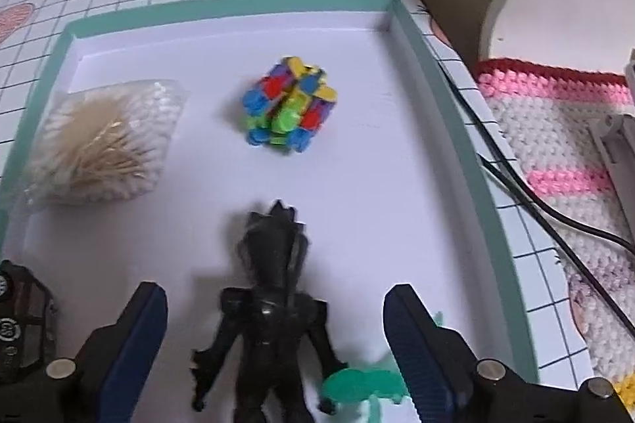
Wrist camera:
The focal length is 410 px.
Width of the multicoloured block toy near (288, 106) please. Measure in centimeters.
My estimate is 3.7 centimeters.

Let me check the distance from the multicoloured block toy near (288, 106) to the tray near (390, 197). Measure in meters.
Straight line: 0.067 meters.

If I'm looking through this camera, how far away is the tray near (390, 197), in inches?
Approximately 7.6 inches.

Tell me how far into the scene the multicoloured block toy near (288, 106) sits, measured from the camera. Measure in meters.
Its depth is about 0.182 meters.

